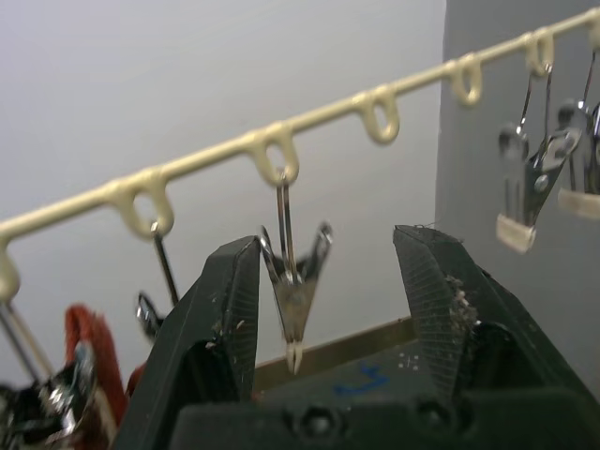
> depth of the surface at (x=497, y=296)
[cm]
Around 6.9 cm.
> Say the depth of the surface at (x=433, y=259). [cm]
Around 7.9 cm.
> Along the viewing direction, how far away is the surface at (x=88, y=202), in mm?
Around 116 mm.
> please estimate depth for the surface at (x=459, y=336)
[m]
Around 0.067 m.
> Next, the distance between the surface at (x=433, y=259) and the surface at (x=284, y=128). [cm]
Around 7.8 cm.
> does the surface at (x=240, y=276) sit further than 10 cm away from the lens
No.
